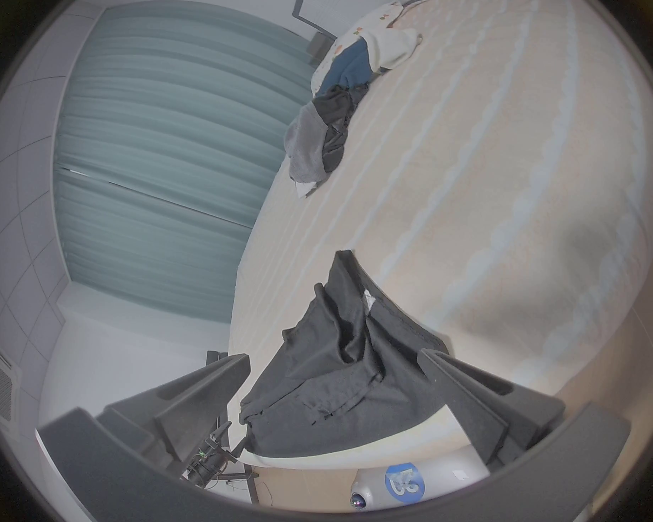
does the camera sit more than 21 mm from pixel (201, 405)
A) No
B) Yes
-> B
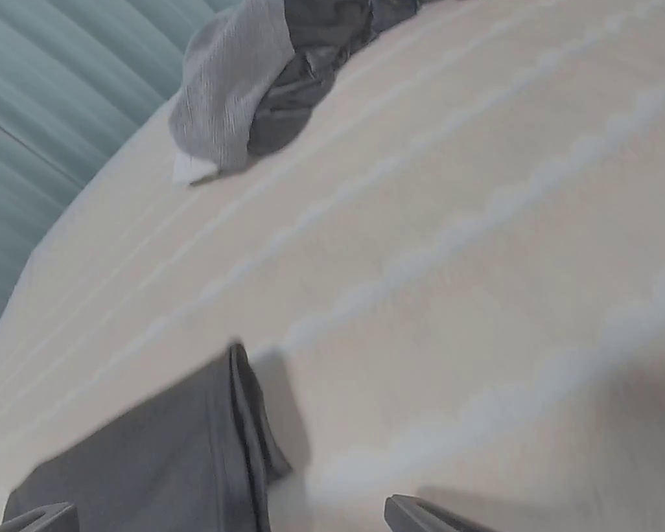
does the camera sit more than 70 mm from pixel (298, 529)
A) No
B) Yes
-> B
